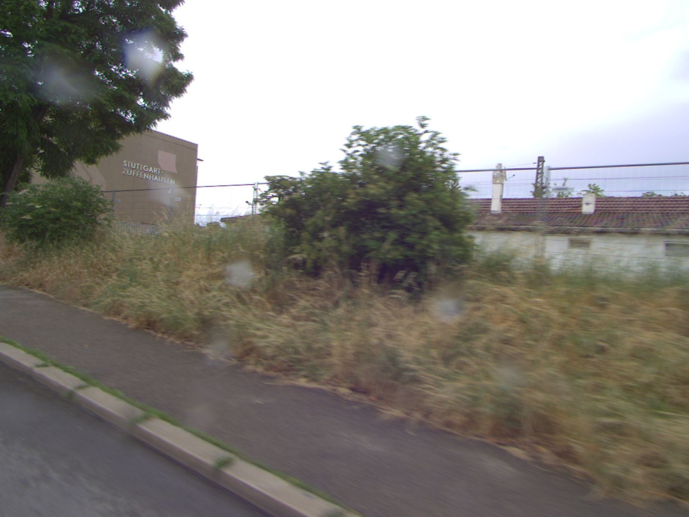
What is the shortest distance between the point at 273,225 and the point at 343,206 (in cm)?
270

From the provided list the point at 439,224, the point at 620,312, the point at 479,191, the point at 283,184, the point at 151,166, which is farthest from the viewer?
the point at 151,166

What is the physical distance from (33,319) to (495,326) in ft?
21.8

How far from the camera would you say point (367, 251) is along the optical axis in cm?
683

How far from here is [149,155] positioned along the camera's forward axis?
3980cm

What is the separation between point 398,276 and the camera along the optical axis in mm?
6769

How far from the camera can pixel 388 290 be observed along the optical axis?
641 centimetres

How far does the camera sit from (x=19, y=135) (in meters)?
13.6

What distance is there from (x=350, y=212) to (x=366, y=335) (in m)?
2.49

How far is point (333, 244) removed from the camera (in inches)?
258

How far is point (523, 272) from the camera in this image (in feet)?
21.2

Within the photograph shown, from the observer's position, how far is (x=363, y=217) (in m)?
6.81

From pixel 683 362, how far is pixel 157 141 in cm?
4329

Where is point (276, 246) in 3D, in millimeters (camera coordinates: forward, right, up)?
(7887, -1235, 205)

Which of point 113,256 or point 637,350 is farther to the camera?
point 113,256

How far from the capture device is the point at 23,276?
949 centimetres

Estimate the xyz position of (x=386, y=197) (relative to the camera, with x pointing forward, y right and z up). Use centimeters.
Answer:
(620, 63, 85)

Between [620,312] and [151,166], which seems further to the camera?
[151,166]

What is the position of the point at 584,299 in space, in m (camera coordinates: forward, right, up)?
(4.99, 2.92, -0.48)

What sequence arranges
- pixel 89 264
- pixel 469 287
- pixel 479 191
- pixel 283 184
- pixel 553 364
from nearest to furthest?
pixel 553 364, pixel 469 287, pixel 479 191, pixel 283 184, pixel 89 264

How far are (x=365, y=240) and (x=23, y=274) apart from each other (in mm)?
7650

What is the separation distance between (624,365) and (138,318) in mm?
6310

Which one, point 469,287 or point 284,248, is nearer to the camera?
point 469,287
